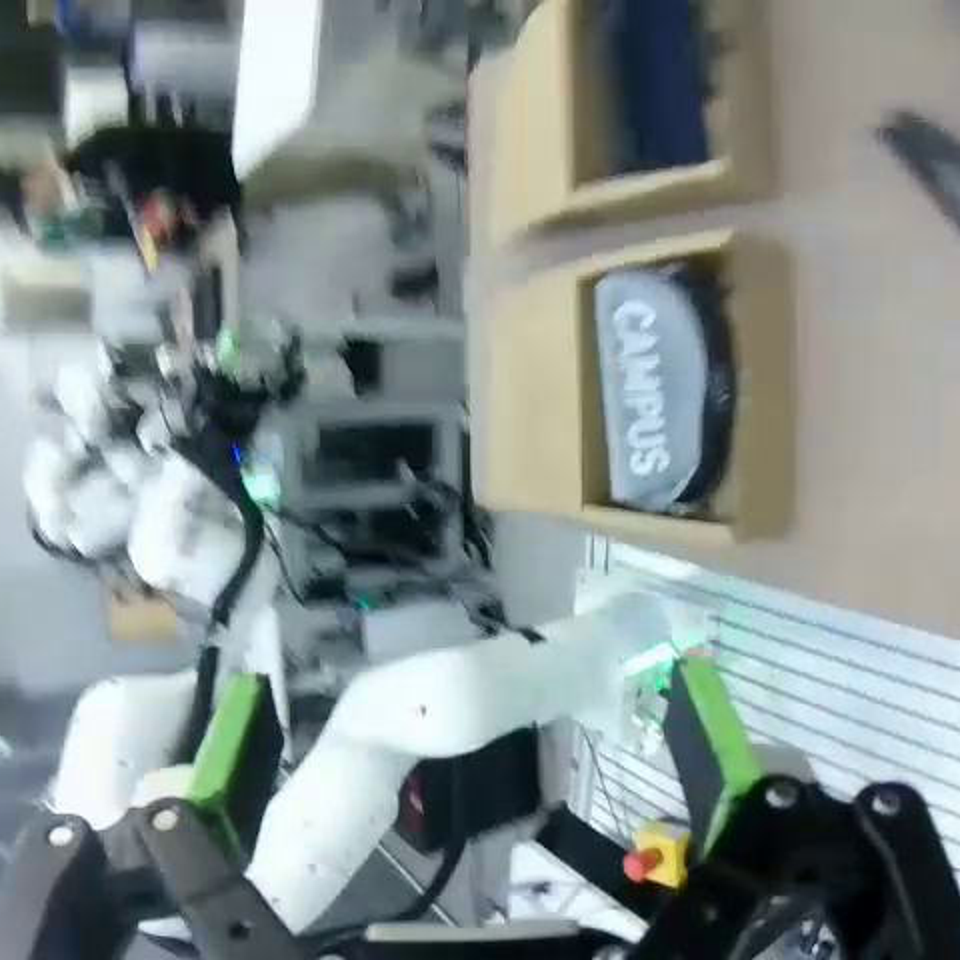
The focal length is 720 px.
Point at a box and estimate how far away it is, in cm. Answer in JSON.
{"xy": [545, 421], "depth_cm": 71.2}
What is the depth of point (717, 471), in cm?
60.0
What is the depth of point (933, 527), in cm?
44.1
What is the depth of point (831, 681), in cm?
66.7
